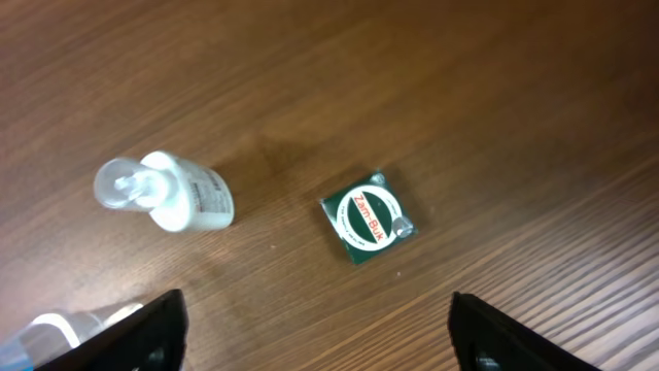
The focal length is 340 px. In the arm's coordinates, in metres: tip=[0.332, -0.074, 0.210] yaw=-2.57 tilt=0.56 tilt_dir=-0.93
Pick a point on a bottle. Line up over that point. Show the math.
Bottle: at (161, 186)
Where the gripper would land: (338, 253)
Error right in the picture ≈ -0.114 m
Error up in the picture ≈ 0.050 m
Picture right, in the arm's axes = (cos(yaw), sin(yaw)) = (cos(-2.57), sin(-2.57)) = (-0.841, -0.541)
Picture up, in the arm's axes = (-sin(yaw), cos(yaw)) = (0.541, -0.841)
Move = error right * picture right + error up * picture up = -0.114 * (-0.841, -0.541) + 0.050 * (0.541, -0.841) = (0.123, 0.020) m
New position = tip + move = (0.332, -0.074) + (0.123, 0.020) = (0.455, -0.054) m
Length of the move = sqrt(0.123^2 + 0.020^2) = 0.125 m
Lined up to begin with (within 0.02 m)? 0.125 >= 0.02, so no
